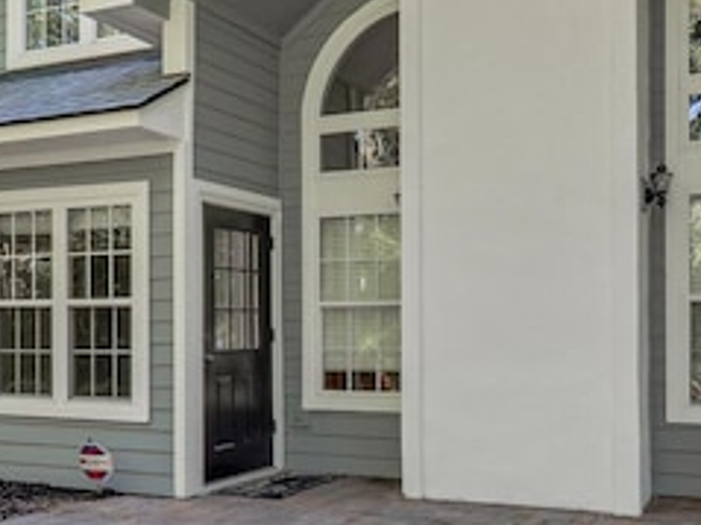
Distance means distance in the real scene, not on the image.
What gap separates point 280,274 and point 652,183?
10.5 feet

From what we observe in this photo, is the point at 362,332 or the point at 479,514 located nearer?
the point at 479,514

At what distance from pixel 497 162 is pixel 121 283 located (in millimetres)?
3025

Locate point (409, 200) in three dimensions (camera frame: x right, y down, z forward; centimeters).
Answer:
(45, -43, 617)

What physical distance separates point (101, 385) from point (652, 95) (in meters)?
4.73

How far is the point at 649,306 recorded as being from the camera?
5852 millimetres

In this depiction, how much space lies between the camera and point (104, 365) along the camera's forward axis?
6874 mm

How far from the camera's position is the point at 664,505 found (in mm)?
5552

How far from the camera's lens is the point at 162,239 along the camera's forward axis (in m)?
6.56

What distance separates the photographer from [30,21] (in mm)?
8450

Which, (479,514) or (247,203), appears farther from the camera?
(247,203)

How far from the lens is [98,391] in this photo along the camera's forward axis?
22.6ft

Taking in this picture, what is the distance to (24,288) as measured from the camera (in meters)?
7.28

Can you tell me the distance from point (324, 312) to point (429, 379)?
58.4 inches

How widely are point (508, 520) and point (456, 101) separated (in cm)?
290

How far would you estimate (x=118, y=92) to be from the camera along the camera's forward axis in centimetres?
676

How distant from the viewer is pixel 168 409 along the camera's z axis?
647 centimetres

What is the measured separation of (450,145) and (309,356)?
2.24 meters

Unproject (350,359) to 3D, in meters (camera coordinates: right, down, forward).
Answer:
(0.03, 0.82, 7.07)

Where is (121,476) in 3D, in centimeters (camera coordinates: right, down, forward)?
(-171, 165, 666)
